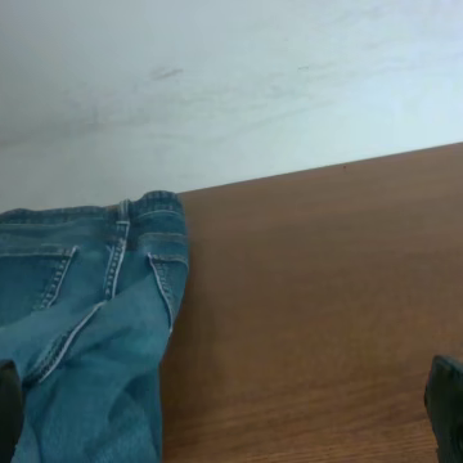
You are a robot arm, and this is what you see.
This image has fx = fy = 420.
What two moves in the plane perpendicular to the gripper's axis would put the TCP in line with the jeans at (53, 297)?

14.6 centimeters left; 13.2 centimeters down.

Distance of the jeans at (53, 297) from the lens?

35.2 centimeters.

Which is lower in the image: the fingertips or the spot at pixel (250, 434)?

The spot at pixel (250, 434).

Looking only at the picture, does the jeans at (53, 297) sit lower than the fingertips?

No.

